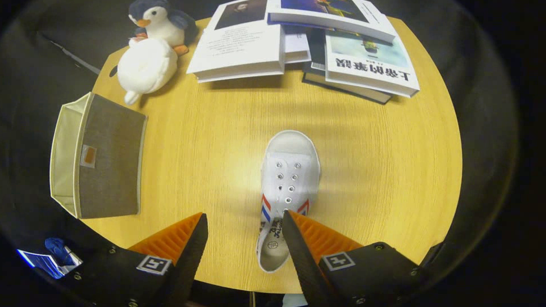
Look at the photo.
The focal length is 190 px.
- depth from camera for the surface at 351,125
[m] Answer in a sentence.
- From the viewpoint of this photo, the surface at 351,125 is 0.309 m away.
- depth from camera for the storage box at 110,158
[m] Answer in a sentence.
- From the viewpoint of this photo, the storage box at 110,158 is 0.257 m away.
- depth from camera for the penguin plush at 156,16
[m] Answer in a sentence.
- From the viewpoint of this photo, the penguin plush at 156,16 is 0.229 m away.
